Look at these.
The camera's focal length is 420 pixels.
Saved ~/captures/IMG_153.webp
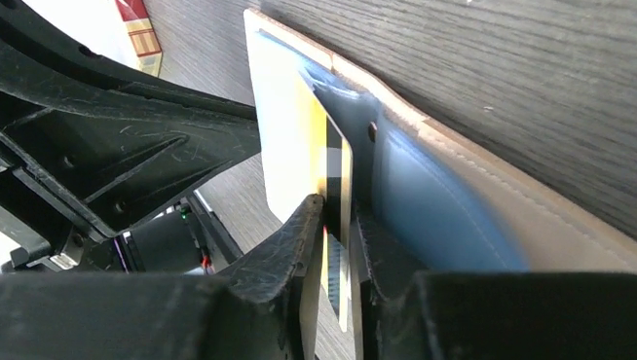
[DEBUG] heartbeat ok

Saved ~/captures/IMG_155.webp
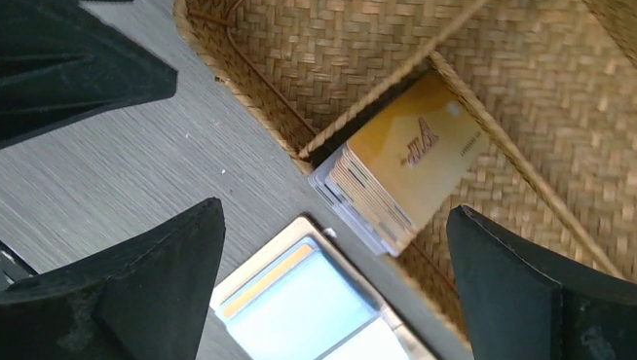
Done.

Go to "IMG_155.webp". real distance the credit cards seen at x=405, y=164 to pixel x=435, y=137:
29 mm
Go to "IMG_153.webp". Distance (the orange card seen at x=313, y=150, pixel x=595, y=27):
98 mm
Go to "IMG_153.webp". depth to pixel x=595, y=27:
67 mm
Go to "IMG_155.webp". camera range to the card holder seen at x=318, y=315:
291 mm
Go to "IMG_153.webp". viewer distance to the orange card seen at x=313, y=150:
151 mm
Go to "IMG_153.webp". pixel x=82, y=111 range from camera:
158 mm
